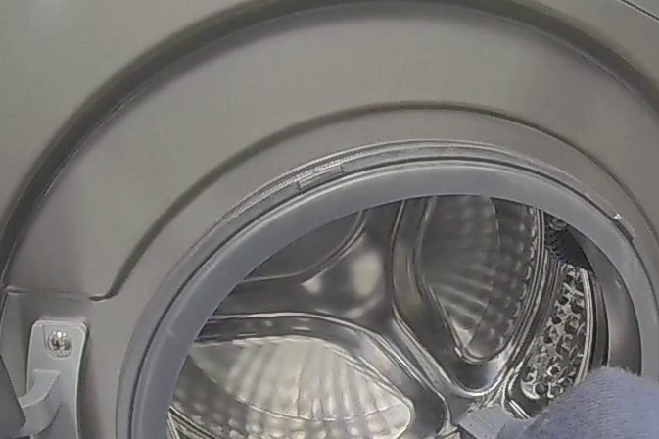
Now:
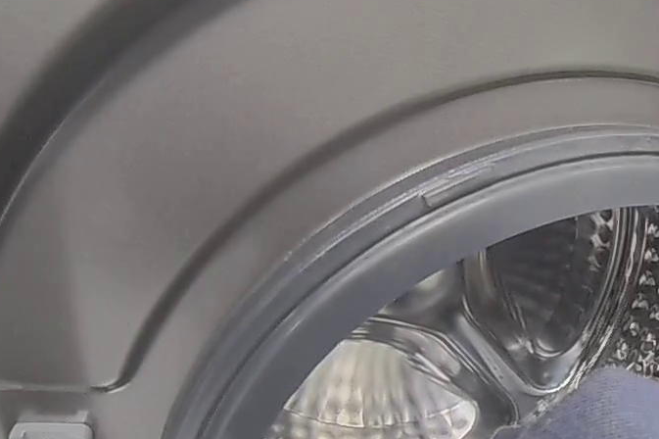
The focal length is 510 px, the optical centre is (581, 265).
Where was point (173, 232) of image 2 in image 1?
[152, 203]
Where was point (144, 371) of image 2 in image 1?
[125, 289]
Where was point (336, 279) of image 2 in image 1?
[246, 236]
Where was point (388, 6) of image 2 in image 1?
[278, 73]
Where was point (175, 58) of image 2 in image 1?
[158, 103]
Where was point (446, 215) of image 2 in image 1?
[314, 198]
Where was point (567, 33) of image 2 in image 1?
[395, 84]
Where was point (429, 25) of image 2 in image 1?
[303, 84]
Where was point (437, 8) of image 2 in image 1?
[308, 73]
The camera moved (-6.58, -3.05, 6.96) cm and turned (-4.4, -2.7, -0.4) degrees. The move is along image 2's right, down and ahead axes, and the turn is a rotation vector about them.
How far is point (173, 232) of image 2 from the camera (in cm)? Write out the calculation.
In image 1: (152, 203)
Lens distortion: too large to triangulate
Estimated depth ~ 9.7 cm
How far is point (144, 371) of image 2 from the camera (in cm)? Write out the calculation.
In image 1: (125, 289)
Lens distortion: too large to triangulate
Estimated depth ~ 10.1 cm
